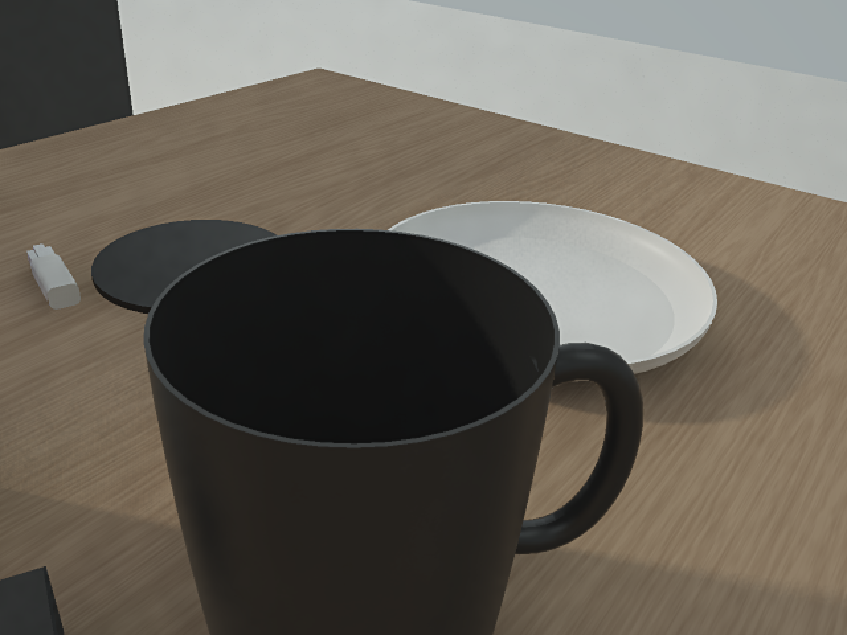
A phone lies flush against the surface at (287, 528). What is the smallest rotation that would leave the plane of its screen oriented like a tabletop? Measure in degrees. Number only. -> 88
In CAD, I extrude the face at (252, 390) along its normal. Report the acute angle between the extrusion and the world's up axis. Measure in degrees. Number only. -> 86
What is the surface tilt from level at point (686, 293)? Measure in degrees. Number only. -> 35
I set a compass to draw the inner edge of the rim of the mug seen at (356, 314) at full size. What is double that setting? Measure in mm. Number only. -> 93
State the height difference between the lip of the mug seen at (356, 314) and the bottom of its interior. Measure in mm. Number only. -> 103
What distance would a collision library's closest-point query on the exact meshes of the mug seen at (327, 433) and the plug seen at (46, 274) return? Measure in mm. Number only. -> 184
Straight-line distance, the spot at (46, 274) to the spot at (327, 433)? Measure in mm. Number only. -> 206
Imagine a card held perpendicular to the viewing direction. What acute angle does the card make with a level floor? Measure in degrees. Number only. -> 59
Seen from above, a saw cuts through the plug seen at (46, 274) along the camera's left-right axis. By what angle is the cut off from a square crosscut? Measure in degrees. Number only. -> 36
